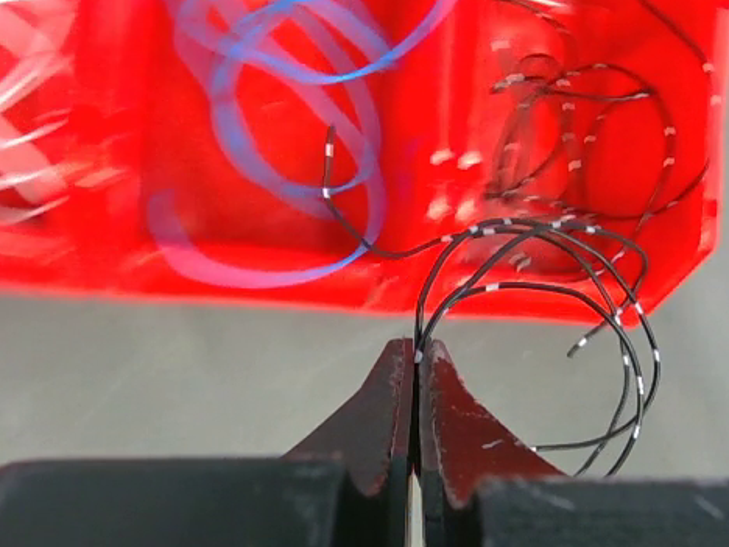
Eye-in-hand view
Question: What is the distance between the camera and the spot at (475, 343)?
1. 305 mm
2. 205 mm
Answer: 1.

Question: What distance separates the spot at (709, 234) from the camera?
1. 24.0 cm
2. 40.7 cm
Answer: 1.

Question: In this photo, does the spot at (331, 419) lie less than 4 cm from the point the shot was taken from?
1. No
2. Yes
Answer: 1.

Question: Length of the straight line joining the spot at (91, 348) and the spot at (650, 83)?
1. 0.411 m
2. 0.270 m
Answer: 2.

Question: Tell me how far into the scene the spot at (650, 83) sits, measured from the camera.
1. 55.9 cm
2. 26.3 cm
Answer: 2.

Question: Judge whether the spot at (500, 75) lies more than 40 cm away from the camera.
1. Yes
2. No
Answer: 2.

